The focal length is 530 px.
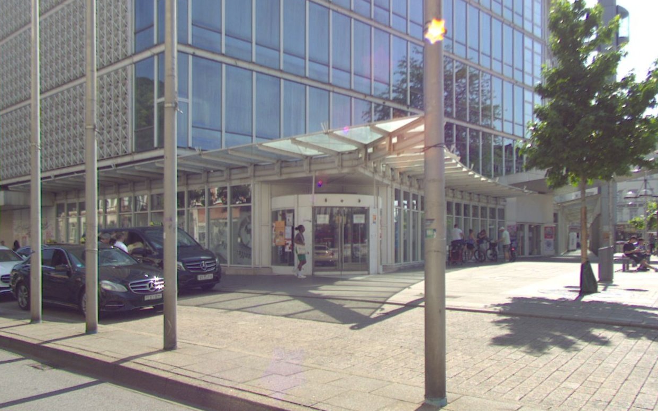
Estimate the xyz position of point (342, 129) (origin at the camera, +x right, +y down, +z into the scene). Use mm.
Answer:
(320, -1933, 14038)

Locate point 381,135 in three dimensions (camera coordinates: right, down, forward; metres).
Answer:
(1.42, -1.86, 14.92)

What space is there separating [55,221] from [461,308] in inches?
1009

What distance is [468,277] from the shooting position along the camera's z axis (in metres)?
17.3

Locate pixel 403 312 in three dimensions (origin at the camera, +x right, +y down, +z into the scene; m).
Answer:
(1.38, 1.96, 9.94)

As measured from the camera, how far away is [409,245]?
26978mm

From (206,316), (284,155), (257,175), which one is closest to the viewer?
(206,316)

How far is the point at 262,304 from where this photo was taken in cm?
1131

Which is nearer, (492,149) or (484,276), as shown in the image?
(484,276)

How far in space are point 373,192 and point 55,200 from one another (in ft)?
61.6

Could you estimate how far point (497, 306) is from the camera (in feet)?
34.1

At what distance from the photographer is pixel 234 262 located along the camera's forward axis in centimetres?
2006

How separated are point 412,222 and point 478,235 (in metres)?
7.13

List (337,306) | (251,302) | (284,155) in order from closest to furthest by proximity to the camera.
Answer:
(337,306), (251,302), (284,155)

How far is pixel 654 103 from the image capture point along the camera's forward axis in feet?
37.8

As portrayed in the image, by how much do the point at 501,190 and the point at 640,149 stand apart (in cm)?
1871

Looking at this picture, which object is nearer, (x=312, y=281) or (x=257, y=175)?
(x=312, y=281)

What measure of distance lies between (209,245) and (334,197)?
5.96 metres

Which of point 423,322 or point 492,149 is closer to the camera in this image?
point 423,322

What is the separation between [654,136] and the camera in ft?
37.7

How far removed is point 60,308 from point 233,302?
379cm

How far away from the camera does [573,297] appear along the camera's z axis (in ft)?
39.3

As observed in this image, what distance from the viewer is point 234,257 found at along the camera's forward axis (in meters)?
20.0
